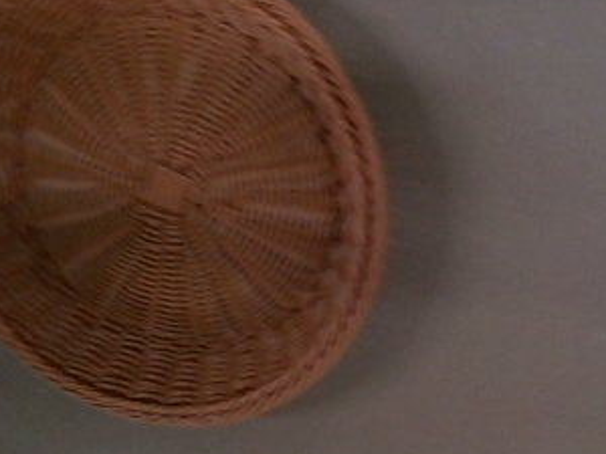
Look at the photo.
- I'd like the distance from the camera to the spot at column 215, row 434. Answer in inches. Leave out the unit.
= 22.6
- How far does the spot at column 223, row 295 lie from the point of view of this shot? Answer in inches. Leave out the unit.
= 20.8
- Guess how far the spot at column 514, row 23 is from the lens. Answer in inches. Leave out the unit.
= 17.8
- Could you work out the distance between the spot at column 425, row 132 and the spot at column 215, row 434? Answer in inches. Leave out the unit.
= 10.5
- Where along the depth axis is the spot at column 437, row 281, counting from the camera? Answer in inches. Leave out the unit.
= 19.7
- Length of the straight line joining the spot at column 437, row 281 and the spot at column 85, row 182? Answer in inches. Leave out the unit.
= 9.3
- quick q: the spot at column 425, row 132 under 10 in from the cam? Write 1 for yes and 0 for no.
= 0
